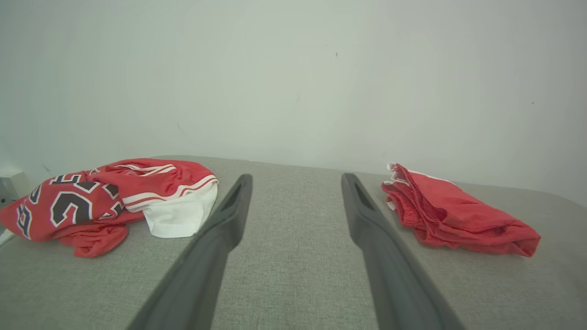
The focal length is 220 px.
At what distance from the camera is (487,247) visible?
280mm

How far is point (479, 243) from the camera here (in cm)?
26.8

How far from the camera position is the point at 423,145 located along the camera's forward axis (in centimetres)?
64.3

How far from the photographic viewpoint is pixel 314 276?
0.24 m

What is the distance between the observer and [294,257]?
25.8 cm

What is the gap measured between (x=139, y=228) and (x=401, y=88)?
64.2 centimetres

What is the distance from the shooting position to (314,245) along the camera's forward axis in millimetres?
274

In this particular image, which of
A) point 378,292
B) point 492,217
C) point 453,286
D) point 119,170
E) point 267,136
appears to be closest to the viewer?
point 378,292

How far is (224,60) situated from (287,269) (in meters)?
0.53

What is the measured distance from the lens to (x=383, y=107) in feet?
1.98

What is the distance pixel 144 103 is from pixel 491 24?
35.93 inches

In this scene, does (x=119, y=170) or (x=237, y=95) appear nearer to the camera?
(x=119, y=170)

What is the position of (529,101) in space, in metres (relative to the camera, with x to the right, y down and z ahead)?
(0.652, -0.202, 0.582)

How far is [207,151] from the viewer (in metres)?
0.66

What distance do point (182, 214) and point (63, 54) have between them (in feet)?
2.15

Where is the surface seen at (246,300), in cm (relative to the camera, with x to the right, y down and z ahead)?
(-4.6, 12.1, 21.1)

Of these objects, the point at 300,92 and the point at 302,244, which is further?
the point at 300,92

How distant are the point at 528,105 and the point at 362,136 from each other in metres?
0.47

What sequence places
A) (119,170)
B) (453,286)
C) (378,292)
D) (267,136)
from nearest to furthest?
(378,292), (453,286), (119,170), (267,136)

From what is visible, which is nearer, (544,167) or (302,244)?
(302,244)

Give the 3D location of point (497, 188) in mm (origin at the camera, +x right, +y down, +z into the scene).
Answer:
(493, 33, 522)

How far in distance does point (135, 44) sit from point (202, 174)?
17.52 inches

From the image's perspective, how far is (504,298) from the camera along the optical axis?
23.4 cm
